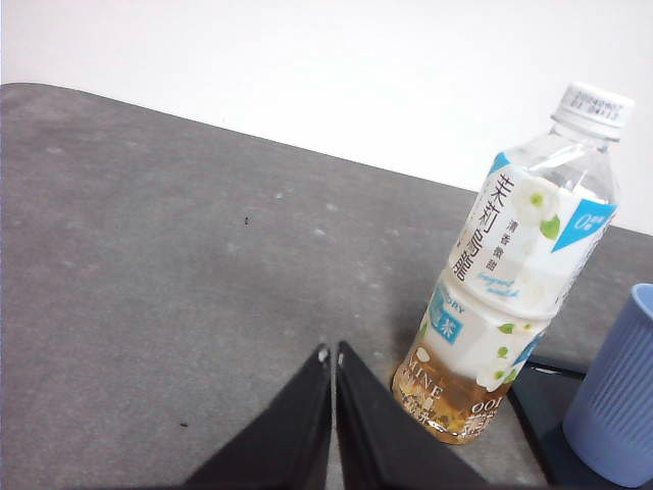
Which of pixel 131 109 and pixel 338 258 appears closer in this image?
pixel 338 258

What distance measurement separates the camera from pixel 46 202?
0.392 meters

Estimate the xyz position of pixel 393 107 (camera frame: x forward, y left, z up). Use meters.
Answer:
(0.688, -0.088, 0.204)

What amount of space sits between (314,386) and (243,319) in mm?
249

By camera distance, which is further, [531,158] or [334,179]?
[334,179]

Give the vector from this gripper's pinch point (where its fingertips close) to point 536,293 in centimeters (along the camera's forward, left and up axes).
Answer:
(10.8, -9.9, 0.6)

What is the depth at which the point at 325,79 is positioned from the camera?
66.3 centimetres

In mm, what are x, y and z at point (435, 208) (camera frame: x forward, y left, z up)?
(641, -140, 51)

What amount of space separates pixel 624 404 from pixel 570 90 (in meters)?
0.186

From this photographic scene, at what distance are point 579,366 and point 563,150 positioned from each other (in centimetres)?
24.8

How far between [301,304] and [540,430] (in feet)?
0.626

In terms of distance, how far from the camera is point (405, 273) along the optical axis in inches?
18.21

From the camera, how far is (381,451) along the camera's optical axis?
0.073 meters

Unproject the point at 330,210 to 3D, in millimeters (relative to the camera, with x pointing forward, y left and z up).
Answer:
(542, 5, 41)

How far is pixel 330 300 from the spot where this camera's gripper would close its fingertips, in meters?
0.263

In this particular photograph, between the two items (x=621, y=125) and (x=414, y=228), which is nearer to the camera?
(x=621, y=125)

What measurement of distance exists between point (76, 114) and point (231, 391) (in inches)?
18.44

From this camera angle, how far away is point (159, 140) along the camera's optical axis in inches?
22.92

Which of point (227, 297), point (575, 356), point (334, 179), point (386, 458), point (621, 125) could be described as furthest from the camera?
point (334, 179)

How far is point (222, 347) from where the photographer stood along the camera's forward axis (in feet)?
1.005

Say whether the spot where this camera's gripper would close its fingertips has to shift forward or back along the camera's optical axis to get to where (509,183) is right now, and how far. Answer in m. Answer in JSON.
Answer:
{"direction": "forward", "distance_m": 0.100}

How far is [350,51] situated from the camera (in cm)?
64.7

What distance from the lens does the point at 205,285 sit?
35.7 cm

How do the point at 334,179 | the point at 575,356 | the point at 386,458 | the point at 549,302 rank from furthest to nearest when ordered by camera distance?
1. the point at 334,179
2. the point at 575,356
3. the point at 549,302
4. the point at 386,458

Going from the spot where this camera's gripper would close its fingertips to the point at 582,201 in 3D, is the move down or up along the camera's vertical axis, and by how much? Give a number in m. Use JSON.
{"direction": "up", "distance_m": 0.049}

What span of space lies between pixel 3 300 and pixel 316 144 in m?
0.494

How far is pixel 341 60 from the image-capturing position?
652mm
